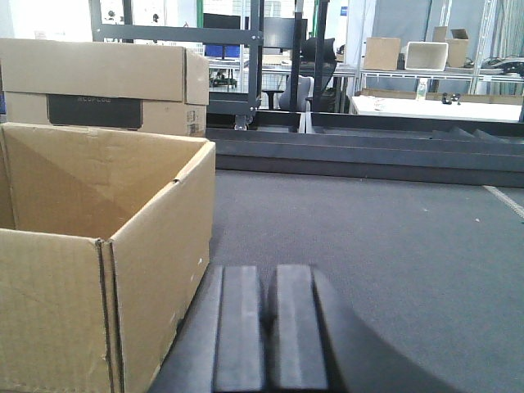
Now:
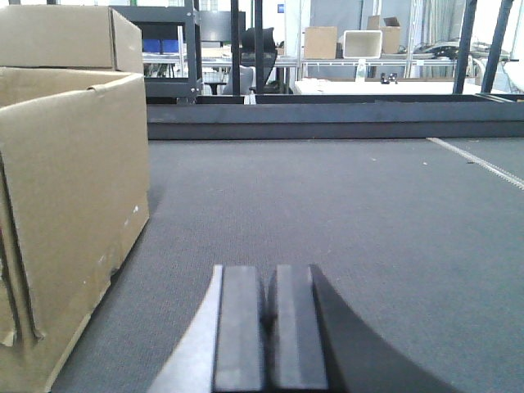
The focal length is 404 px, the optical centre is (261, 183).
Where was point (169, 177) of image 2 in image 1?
[227, 215]
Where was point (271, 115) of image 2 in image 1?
[326, 154]
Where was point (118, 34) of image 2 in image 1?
[189, 70]
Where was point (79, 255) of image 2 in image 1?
[157, 322]
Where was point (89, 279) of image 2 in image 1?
[162, 338]
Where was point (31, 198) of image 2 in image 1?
[131, 293]
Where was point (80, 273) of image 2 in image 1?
[157, 337]
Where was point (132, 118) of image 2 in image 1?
[203, 185]
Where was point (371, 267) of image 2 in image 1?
[410, 344]
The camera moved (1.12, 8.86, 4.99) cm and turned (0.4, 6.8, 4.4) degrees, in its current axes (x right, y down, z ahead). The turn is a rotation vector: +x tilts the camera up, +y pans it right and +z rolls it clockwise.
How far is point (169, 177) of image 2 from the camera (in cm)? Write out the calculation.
Same point in image 1: (227, 215)
Lens distortion: small
Corrected for the turn = (227, 215) rotated by (-0.4, -6.8, -4.4) degrees = (181, 223)
Shift in y = 223 − 177 = 46 px
Pixels from centre = 223 − 183 = 40 px
Depth = (focal length × move down − pixels from centre × move ahead) ÷ shift = (404 × 8.86 − 40 × 4.99) ÷ 46 = (3579.44 − 199.6) ÷ 46 = 3379.84 ÷ 46 = 73.5 cm
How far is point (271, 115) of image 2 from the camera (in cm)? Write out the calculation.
Same point in image 1: (326, 154)
Lens distortion: small
Corrected for the turn = (326, 154) rotated by (-0.4, -6.8, -4.4) degrees = (275, 154)
Shift in y = 154 − 115 = 39 px
Pixels from centre = 154 − 183 = -29 px
Depth = (focal length × move down − pixels from centre × move ahead) ÷ shift = (404 × 8.86 − (-29) × 4.99) ÷ 39 = (3579.44 − (-144.71)) ÷ 39 = 3724.15 ÷ 39 = 95.5 cm
